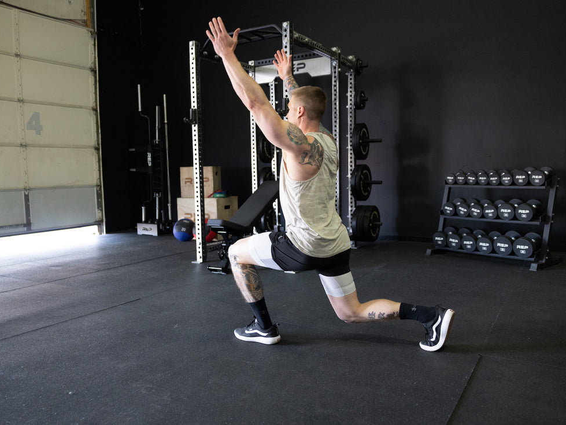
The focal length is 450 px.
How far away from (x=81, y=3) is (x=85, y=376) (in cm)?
586

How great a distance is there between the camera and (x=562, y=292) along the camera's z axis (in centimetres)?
318

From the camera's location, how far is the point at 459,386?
1836mm

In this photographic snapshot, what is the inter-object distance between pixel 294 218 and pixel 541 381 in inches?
47.5

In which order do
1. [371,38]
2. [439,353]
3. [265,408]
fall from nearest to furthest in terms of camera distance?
1. [265,408]
2. [439,353]
3. [371,38]

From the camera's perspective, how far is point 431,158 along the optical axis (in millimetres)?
5201

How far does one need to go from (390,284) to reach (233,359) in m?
1.69

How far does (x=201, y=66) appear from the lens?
6665mm

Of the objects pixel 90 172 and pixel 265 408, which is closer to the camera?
pixel 265 408

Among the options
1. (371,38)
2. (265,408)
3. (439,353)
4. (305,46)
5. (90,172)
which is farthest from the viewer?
(90,172)

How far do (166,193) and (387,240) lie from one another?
3.57 metres

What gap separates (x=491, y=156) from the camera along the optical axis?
4.87m

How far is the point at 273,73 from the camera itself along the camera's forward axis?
5.48 metres

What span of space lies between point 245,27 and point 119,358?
5170mm

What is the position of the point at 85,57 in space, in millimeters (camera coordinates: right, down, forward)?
(-2745, -2147, 6249)

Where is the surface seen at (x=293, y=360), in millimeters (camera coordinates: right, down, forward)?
(50, 684, 2107)

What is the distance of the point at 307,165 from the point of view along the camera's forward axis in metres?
1.90

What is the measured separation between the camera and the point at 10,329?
2558 millimetres

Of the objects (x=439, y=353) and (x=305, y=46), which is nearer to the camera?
(x=439, y=353)

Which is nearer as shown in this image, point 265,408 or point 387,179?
point 265,408

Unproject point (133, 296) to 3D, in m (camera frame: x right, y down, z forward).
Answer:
(-1.06, 0.60, 3.20)

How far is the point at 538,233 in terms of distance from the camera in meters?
4.54

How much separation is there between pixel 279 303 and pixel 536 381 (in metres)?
1.55
